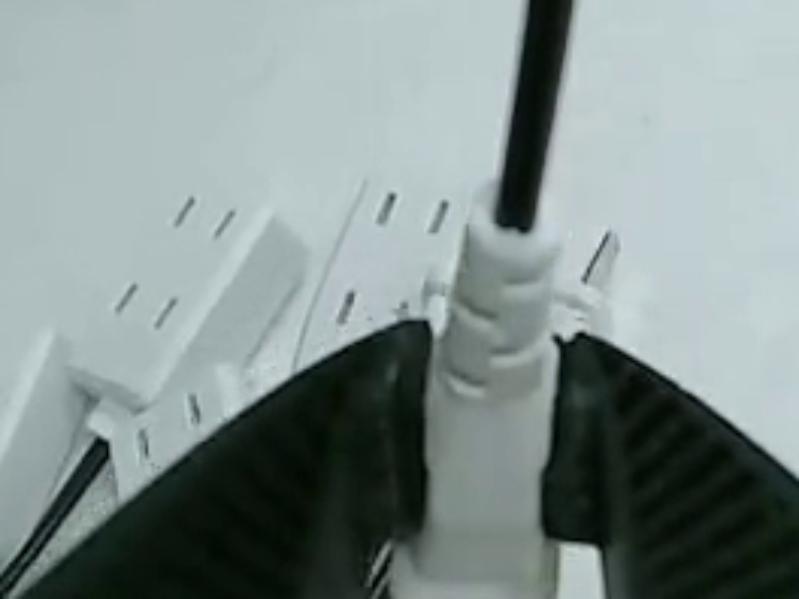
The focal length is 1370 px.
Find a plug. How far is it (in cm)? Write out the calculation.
Location: (210, 282)
Edges: (114, 401), (271, 212)
Apparent span = √((271 − 114)² + (401 − 212)²) = 246 px
True span ≈ 4.9 cm
Distance from the camera = focal length × true span ÷ apparent span = 1370 × 4.9 ÷ 246 = 27.3 cm
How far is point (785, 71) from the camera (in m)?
0.291
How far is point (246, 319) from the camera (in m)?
0.287
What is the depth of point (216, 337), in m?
0.282
